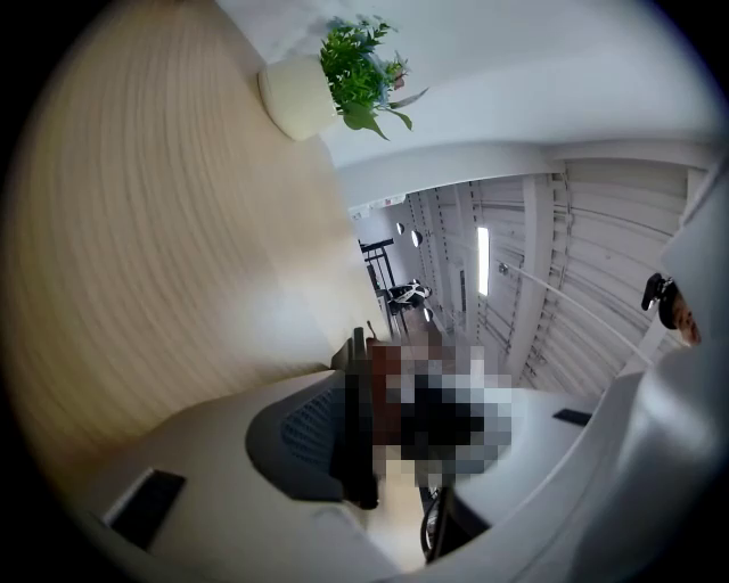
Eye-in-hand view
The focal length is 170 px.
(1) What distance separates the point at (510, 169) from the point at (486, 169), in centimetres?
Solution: 26.0 centimetres.
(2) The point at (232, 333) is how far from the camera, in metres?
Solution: 0.069 metres.
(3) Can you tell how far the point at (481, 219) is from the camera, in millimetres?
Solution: 2784 millimetres.
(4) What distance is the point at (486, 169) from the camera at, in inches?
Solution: 40.8 inches.
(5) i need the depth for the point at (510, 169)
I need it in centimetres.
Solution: 102.8 centimetres.
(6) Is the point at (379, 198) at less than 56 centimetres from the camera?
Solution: No.
